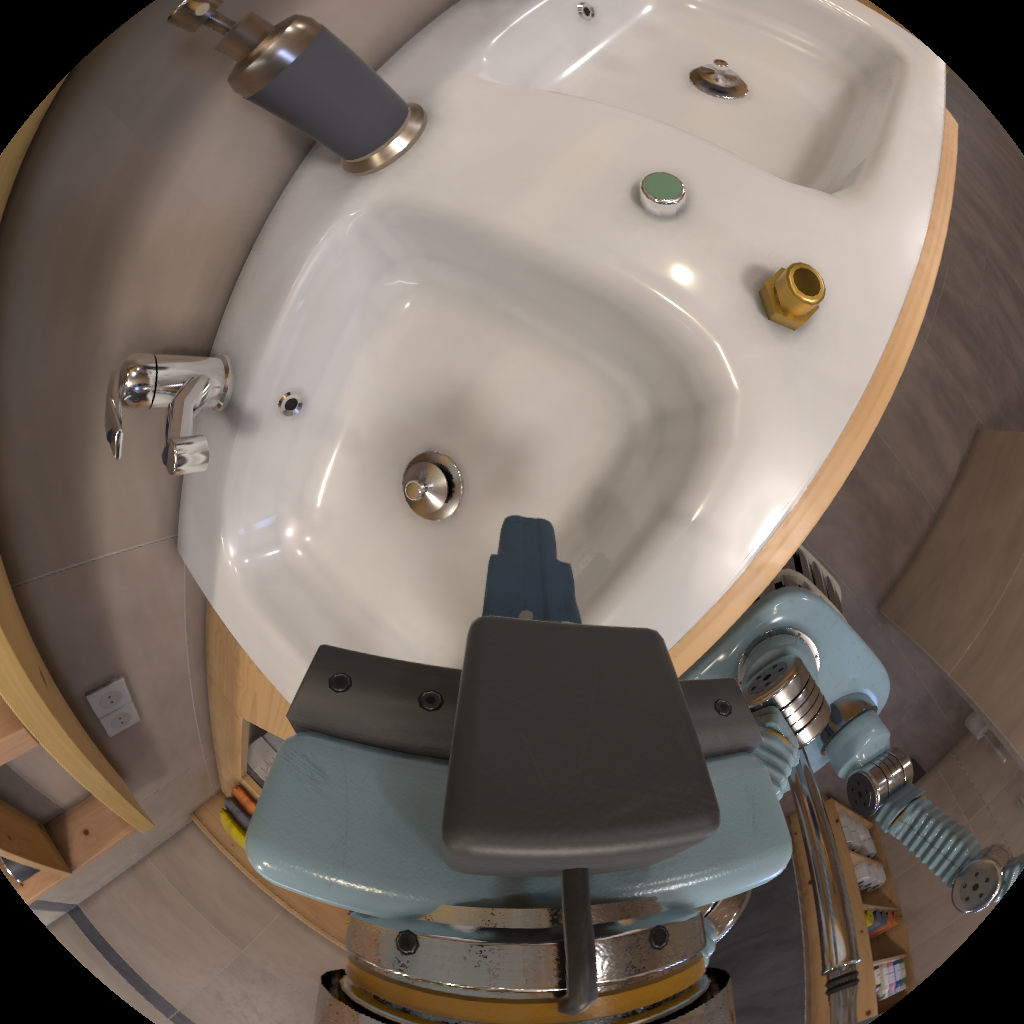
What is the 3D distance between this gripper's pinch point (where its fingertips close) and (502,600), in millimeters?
55

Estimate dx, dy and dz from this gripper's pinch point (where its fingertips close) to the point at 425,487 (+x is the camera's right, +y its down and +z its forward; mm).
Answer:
(-76, -34, 148)

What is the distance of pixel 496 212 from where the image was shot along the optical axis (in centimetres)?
16.7

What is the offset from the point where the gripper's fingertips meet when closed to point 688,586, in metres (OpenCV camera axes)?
(0.085, 0.024, 0.017)

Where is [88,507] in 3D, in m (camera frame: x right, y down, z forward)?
(-0.439, -0.005, 0.209)

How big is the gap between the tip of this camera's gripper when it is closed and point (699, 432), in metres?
0.107

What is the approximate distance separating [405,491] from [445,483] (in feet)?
0.110

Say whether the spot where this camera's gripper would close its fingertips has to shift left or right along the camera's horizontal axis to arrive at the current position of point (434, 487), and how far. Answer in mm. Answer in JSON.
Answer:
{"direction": "left", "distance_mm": 69}

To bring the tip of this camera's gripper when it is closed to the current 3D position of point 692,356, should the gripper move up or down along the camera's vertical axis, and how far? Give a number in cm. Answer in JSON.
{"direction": "up", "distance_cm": 9.1}

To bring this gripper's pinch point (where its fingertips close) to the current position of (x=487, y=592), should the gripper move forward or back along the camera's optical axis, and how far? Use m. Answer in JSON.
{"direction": "back", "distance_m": 0.050}

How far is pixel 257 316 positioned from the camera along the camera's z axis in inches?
9.37

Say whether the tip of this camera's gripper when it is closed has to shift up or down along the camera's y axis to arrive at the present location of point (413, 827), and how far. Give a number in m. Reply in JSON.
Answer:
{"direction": "down", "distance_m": 0.032}

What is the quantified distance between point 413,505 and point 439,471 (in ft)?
0.133

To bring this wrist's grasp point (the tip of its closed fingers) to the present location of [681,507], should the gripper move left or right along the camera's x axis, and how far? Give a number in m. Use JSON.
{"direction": "right", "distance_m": 0.079}

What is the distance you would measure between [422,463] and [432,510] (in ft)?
0.133

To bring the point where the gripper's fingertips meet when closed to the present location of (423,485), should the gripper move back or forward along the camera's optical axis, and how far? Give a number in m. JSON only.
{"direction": "forward", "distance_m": 0.140}

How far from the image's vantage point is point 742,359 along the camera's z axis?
5.75 inches

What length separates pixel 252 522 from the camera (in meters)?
0.331

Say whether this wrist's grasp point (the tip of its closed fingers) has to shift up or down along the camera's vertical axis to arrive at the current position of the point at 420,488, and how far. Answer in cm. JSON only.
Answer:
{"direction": "up", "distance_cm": 3.3}

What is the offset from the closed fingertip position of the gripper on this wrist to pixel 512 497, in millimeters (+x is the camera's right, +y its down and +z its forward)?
(-5, -25, 142)
